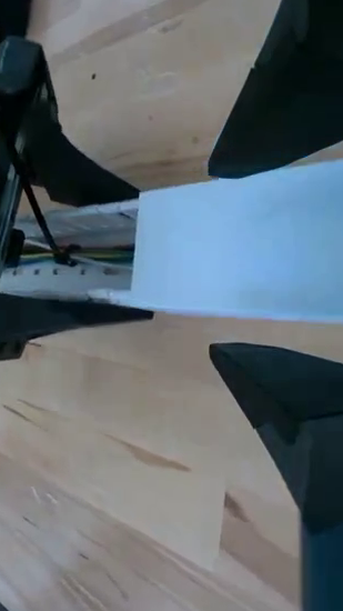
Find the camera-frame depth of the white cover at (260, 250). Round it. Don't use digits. Twelve centimetres
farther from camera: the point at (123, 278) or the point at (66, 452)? The point at (66, 452)
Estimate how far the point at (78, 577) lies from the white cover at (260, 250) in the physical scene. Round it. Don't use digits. Twenty-two centimetres
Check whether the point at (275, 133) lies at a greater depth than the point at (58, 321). Nope
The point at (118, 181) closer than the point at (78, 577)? Yep
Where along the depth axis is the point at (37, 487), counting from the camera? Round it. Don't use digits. Twenty-four centimetres
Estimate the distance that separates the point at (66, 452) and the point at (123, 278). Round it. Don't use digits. Thirteen centimetres
